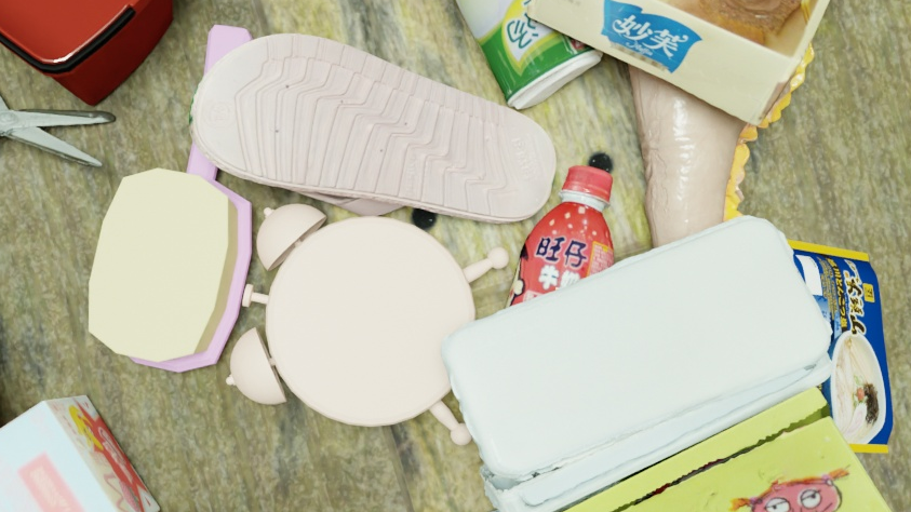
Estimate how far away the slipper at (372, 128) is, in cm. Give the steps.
Opposite edges: (199, 84), (552, 188)
True span across the view ≈ 23.7 cm
Span in pixels = √((552 - 199)² + (188 - 84)²) = 368 px
Focal length ≈ 990 px
Depth = focal length × true span / span in pixels = 990 × 23.7 / 368 = 63.8 cm
